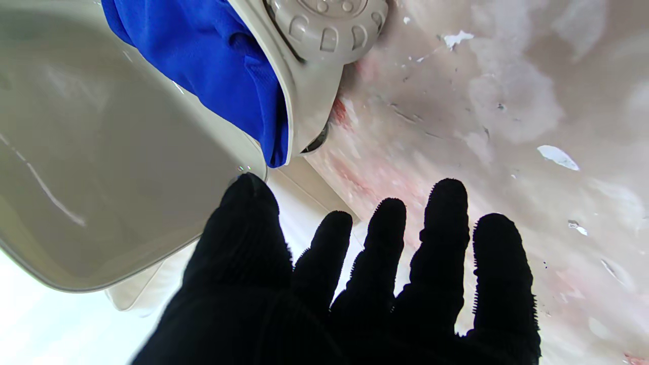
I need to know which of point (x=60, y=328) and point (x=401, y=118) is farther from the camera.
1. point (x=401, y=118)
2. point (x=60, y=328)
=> 2. point (x=60, y=328)
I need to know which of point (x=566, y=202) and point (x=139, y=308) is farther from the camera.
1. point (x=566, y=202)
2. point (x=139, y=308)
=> 2. point (x=139, y=308)
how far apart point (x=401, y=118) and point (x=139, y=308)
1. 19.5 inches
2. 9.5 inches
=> 1. 19.5 inches
